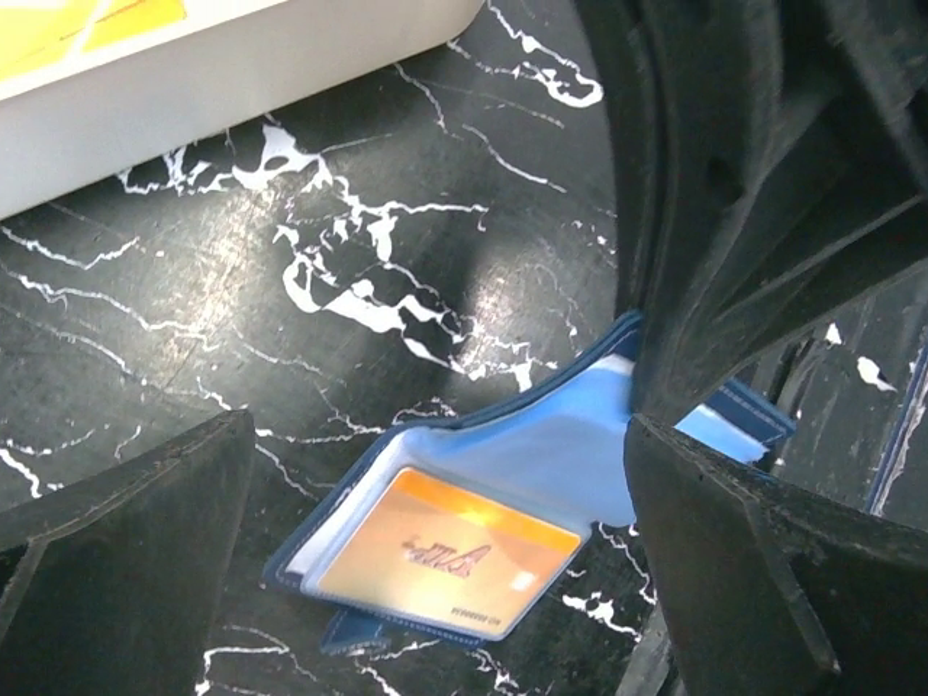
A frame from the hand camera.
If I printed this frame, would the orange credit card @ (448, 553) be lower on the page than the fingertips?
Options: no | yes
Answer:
yes
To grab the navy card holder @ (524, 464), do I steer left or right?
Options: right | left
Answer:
right
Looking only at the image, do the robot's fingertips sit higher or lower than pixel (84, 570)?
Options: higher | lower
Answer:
higher
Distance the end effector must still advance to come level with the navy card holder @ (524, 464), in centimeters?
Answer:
0.6cm
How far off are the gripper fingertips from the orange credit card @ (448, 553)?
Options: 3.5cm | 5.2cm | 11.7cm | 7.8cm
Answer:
7.8cm
